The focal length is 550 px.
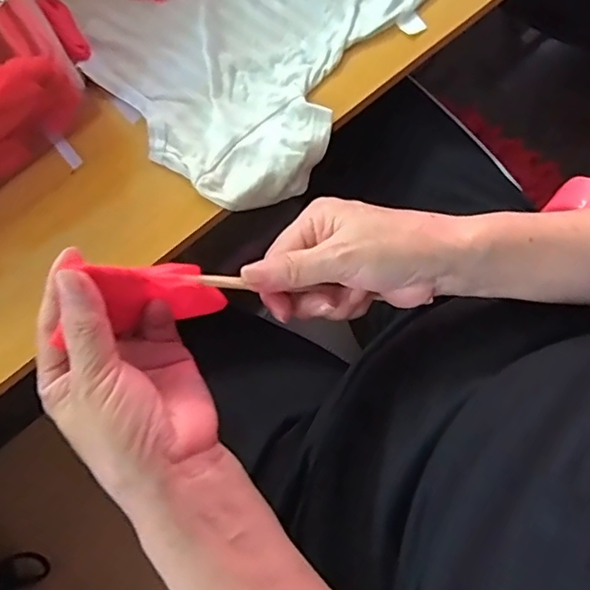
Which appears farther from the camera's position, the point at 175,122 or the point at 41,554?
the point at 41,554

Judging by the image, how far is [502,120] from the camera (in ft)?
3.122

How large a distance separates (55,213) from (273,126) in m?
0.197

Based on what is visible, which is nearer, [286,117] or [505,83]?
[286,117]

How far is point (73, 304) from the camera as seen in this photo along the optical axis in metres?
0.277

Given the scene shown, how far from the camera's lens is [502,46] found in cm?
96.9

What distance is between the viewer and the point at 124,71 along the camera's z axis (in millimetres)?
483

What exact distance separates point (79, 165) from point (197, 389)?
254mm

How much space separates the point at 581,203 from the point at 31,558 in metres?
0.699

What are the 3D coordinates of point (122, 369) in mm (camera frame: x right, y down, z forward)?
(-86, 36, 291)

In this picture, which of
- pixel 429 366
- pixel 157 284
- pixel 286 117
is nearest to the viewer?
pixel 157 284

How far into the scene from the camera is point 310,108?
44.1 cm

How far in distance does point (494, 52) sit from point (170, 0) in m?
0.691

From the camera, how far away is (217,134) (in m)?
0.452

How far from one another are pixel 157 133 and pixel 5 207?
0.141 metres

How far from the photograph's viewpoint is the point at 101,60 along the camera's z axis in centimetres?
48.7

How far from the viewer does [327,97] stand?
0.448 meters

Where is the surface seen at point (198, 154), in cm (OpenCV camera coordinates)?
(-7.7, -11.4, 44.8)

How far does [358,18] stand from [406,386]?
318 mm

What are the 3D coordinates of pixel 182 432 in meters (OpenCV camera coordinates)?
(-0.056, 0.069, 0.294)

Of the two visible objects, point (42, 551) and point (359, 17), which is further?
point (42, 551)

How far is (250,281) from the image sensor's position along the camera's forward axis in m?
0.315

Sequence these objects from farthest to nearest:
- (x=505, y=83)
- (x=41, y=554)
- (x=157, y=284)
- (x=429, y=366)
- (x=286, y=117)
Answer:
(x=505, y=83) → (x=41, y=554) → (x=286, y=117) → (x=429, y=366) → (x=157, y=284)
